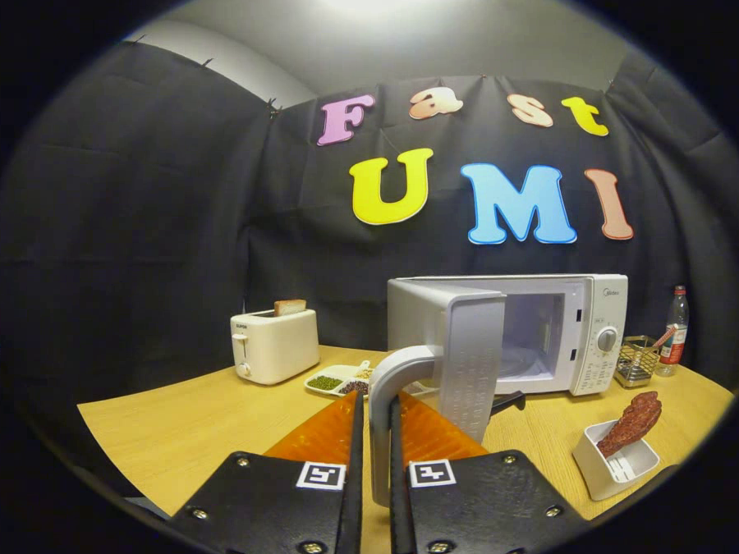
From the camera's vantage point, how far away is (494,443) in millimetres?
262

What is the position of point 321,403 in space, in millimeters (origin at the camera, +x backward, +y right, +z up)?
(-411, -84, -249)

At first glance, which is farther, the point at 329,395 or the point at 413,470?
the point at 329,395

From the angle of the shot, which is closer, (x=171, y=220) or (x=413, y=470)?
(x=413, y=470)

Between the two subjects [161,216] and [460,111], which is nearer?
[161,216]

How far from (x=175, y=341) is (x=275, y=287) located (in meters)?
0.44

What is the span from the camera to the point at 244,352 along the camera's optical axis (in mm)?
479

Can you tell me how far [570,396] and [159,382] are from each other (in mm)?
1060

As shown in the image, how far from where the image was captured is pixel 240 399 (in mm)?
403

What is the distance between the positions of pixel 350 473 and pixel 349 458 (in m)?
0.01

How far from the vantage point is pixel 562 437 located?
22.8cm

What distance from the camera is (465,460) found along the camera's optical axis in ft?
0.20

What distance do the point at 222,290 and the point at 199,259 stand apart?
6.17 inches

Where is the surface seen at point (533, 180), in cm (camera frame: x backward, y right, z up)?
(-71.7, 53.7, 37.5)

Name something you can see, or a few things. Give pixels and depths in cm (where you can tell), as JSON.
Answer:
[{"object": "wire basket", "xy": [636, 362]}, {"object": "white dish", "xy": [615, 469]}, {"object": "toaster", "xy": [274, 344], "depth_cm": 48.8}, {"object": "bottle", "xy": [675, 330]}, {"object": "food", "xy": [632, 423]}, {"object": "microwave door", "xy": [471, 350], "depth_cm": 12.3}]

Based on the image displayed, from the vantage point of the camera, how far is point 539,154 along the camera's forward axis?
0.71 m

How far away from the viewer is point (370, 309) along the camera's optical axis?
868 millimetres

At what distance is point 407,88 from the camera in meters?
0.92
